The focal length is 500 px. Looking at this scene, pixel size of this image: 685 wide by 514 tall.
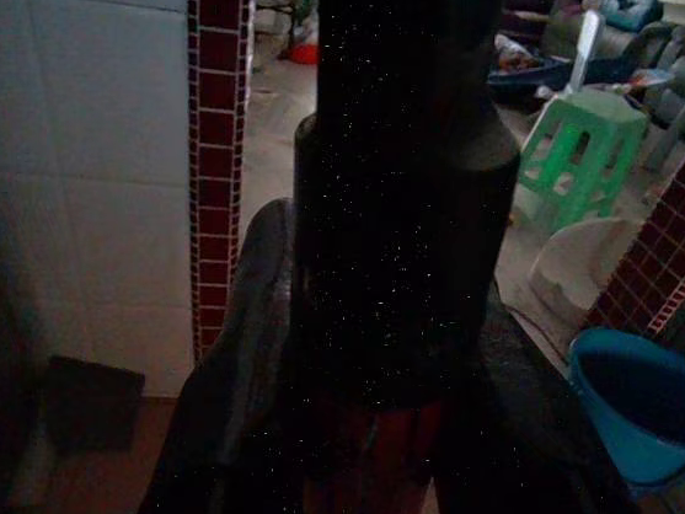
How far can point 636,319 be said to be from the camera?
41.89 inches

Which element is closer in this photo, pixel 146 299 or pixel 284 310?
pixel 284 310

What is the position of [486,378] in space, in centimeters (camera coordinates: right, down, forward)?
(1.7, 1.5, 6.2)

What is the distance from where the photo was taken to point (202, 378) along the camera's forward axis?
61 mm

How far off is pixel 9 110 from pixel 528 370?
72.7cm

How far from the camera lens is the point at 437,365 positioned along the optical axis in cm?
6.1

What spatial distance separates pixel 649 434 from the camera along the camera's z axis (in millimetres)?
814

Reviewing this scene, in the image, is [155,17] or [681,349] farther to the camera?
[681,349]

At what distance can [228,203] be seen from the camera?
2.331ft

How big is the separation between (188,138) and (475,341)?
64.5 cm

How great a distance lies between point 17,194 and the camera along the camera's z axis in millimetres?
678

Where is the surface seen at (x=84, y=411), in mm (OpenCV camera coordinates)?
(-449, 269, 854)

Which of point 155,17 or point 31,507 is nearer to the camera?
point 155,17

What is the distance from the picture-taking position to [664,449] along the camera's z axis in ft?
2.696

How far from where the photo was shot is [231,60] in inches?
23.35

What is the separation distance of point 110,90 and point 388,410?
0.653 meters

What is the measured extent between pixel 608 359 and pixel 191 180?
853 mm

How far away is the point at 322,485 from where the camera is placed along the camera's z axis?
2.97 inches

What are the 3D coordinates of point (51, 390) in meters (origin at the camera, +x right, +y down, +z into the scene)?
(-0.503, 0.230, 0.844)

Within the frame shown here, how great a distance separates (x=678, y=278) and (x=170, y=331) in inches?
37.51

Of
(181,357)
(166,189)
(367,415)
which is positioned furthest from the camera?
(181,357)

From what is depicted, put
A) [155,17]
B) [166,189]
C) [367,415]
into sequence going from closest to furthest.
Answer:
[367,415], [155,17], [166,189]

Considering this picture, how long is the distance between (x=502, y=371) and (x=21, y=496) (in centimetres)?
93.6
